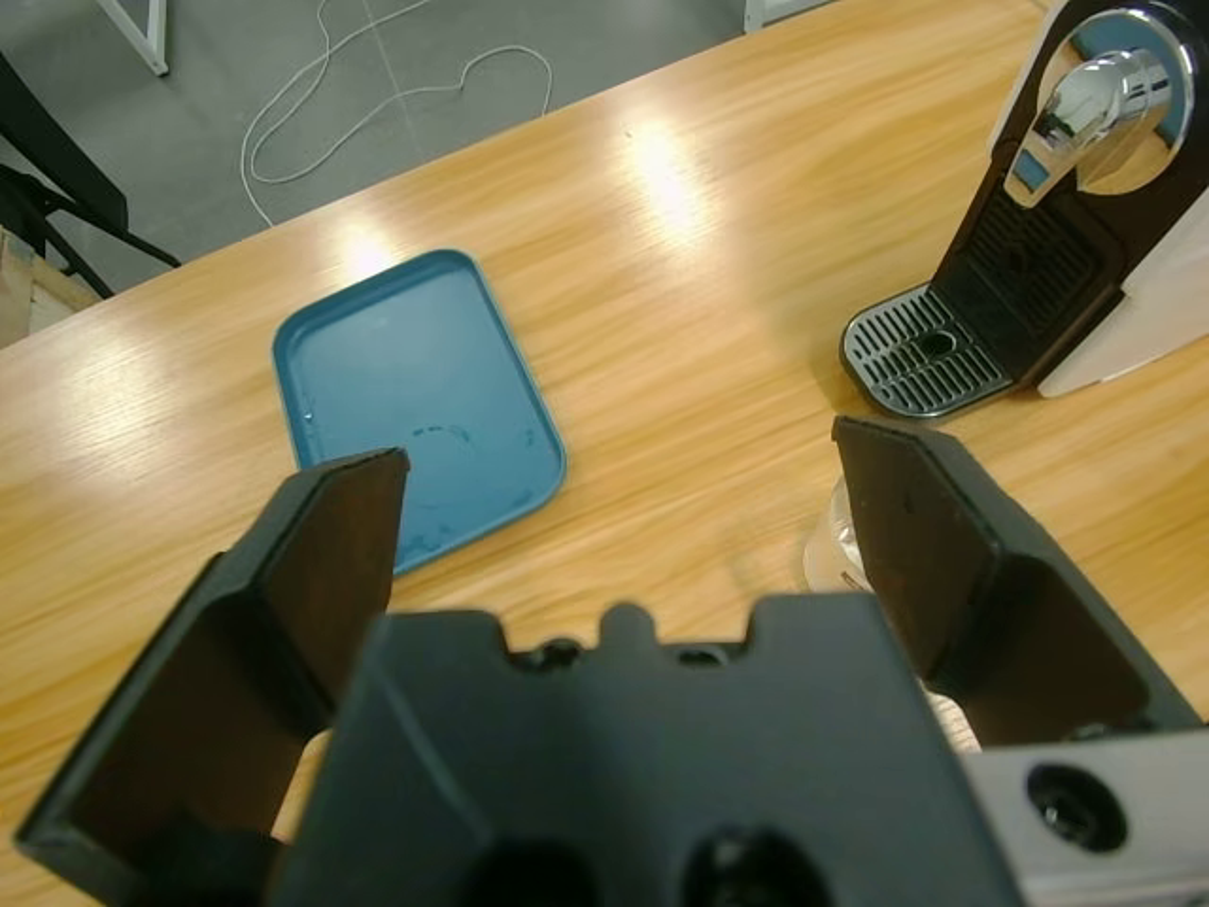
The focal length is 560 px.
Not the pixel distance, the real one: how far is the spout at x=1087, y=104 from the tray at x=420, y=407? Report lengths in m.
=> ~0.382 meters
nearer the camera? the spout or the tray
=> The spout
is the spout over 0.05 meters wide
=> No
